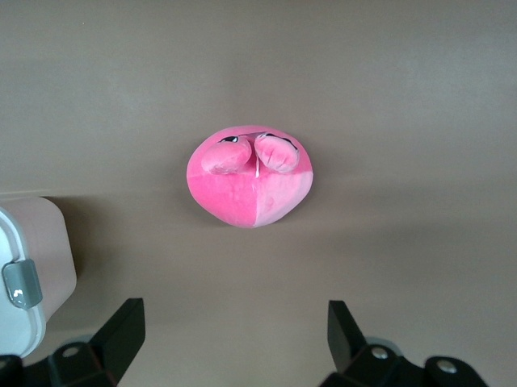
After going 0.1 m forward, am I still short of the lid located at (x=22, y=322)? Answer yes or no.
yes
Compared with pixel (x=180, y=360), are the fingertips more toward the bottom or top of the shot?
top
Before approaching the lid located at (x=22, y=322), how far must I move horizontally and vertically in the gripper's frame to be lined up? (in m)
left by 0.309 m; down by 0.142 m
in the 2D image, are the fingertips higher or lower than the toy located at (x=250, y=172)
lower
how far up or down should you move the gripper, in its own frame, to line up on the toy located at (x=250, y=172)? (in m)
up by 0.060 m
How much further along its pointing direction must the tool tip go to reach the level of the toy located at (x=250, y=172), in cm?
23.1 cm
